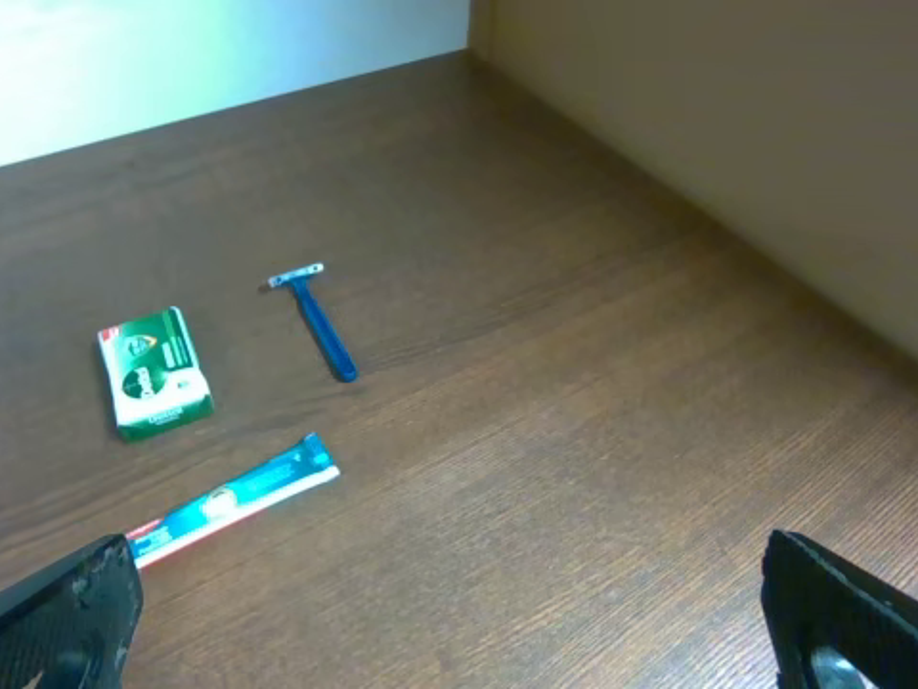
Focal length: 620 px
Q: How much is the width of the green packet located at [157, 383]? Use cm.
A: about 5.5cm
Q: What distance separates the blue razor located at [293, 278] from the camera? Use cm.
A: about 49.8cm
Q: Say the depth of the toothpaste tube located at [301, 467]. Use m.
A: about 0.382m
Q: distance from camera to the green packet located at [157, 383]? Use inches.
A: about 15.7in
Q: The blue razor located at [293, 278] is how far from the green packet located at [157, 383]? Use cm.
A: about 14.2cm
